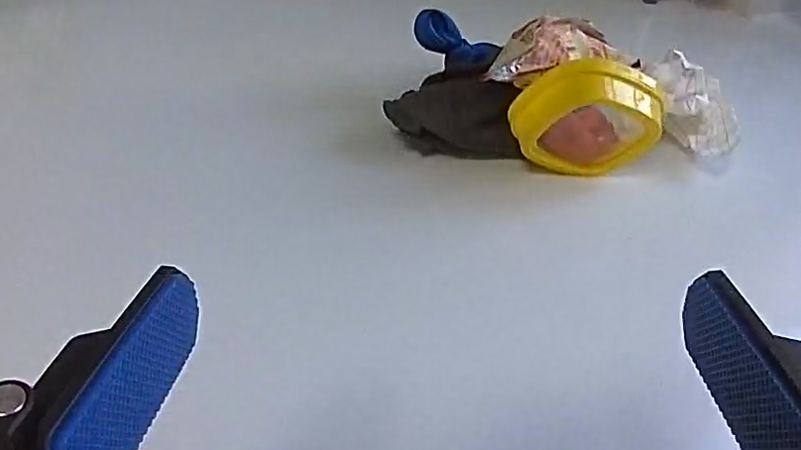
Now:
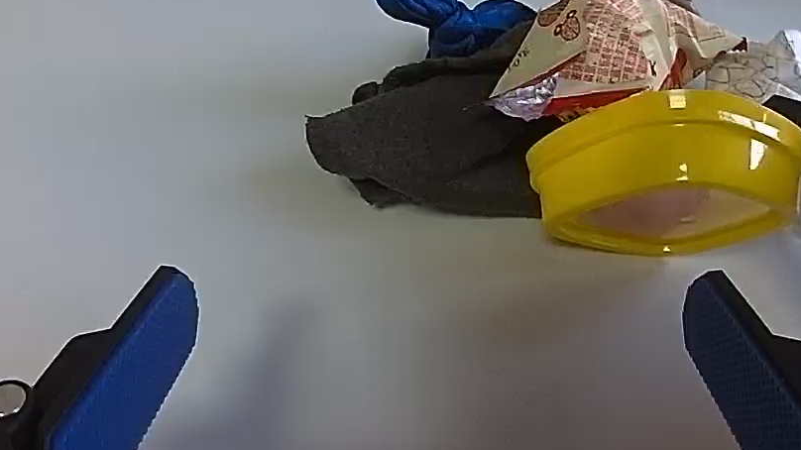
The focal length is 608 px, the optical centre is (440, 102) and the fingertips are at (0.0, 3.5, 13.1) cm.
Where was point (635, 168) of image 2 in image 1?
[569, 102]
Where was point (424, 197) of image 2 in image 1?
[456, 141]
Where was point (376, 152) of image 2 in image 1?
[426, 113]
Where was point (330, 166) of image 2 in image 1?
[401, 123]
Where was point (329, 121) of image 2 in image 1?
[397, 101]
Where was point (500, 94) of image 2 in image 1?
[492, 71]
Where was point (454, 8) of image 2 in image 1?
[460, 41]
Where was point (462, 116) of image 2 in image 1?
[470, 92]
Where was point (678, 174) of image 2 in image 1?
[595, 102]
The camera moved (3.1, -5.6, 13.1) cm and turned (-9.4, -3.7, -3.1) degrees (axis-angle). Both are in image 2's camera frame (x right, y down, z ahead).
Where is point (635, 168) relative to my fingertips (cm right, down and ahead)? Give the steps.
Match in image 1: (569, 102)
Lens distortion: small
Without the rotation = (569, 102) rotated by (9.4, 3.7, 3.1) degrees = (615, 9)
Parallax in y = 9 - 168 = -159 px
Pixels from centre = 9 - 102 = -93 px
Depth = (focal length · move down - pixels from centre · move ahead) / parallax = (608 · (-5.6) - (-93) · 13.1) / (-159) = (-3404.8 - (-1218.3)) / (-159) = -2186.5 / (-159) = 13.8 cm
Right of the camera ≈ 4.6 cm
Down from the camera ≈ 1.5 cm
Offset = (right, down, depth) - fingertips = (4.6, 1.5, 13.8) - (0.0, 3.5, 13.1) = (4.6, -2.0, 0.7) cm
Between the fingers? maybe
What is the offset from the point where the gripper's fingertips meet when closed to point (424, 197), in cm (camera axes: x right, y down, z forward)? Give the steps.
Match in image 1: (456, 141)
Lens distortion: small
Without the rotation = (456, 141) rotated by (9.4, 3.7, 3.1) degrees = (496, 43)
Parallax in y = 43 - 197 = -154 px
Pixels from centre = 43 - 102 = -59 px
Depth = (focal length · move down - pixels from centre · move ahead) / parallax = (608 · (-5.6) - (-59) · 13.1) / (-154) = (-3404.8 - (-772.9)) / (-154) = -2631.9 / (-154) = 17.1 cm
Right of the camera = (x - centre x) · depth / focal length = (424 - 440) · 17.1 / 608 = -0.5 cm
Down from the camera = (y - centre y) · depth / focal length = (197 - 102) · 17.1 / 608 = 2.7 cm
Offset = (right, down, depth) - fingertips = (-0.5, 2.7, 17.1) - (0.0, 3.5, 13.1) = (-0.5, -0.8, 4.0) cm
Between the fingers? no
